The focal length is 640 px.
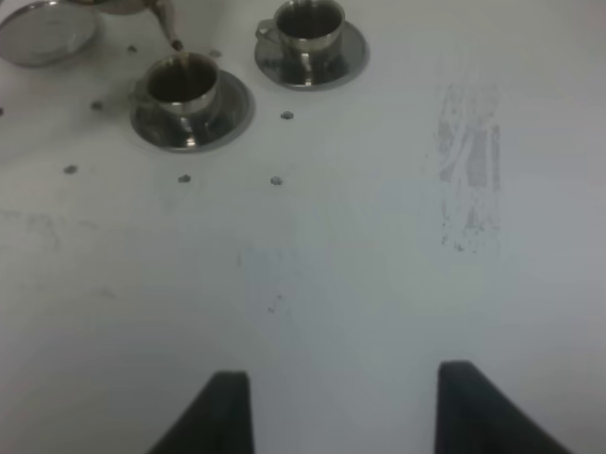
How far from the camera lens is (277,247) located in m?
0.447

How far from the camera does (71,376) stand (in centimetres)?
39.8

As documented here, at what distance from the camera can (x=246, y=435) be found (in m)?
0.110

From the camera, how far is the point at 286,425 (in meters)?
0.368

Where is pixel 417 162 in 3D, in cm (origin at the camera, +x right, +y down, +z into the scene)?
(8.6, -4.8, 48.6)

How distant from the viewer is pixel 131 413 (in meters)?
0.380

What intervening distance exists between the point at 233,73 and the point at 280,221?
17.3 centimetres

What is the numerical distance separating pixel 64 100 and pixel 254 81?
6.41 inches

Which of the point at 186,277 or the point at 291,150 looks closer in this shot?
the point at 186,277

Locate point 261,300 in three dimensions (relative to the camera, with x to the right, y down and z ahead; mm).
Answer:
(-27, 48, 421)

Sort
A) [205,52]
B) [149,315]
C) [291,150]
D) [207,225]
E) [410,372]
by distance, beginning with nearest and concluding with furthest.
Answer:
[410,372] → [149,315] → [207,225] → [291,150] → [205,52]

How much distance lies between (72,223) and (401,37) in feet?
1.063

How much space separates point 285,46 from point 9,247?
26.6 cm

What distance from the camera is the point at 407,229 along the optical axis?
17.64 inches

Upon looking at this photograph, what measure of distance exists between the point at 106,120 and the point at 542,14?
395 millimetres

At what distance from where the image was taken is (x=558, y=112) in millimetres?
506

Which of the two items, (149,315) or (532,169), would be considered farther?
(532,169)

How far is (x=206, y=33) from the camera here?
0.604 meters

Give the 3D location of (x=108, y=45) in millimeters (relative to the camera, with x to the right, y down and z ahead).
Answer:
(-179, -167, 603)

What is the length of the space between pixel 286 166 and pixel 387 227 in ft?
0.314

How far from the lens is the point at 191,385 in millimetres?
388

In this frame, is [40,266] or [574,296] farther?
[40,266]

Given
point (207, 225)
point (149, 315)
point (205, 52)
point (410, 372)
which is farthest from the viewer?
point (205, 52)
